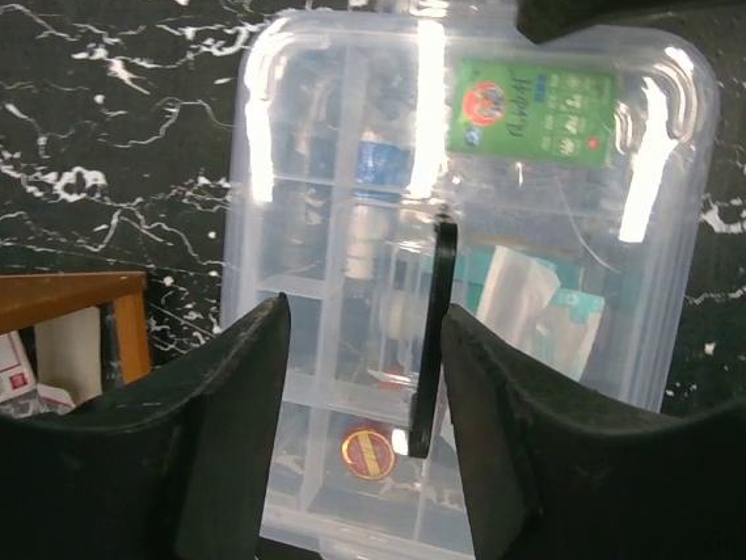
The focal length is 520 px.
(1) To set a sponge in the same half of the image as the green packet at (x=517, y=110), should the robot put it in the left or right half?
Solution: right
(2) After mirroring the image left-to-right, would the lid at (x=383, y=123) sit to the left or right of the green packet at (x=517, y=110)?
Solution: right
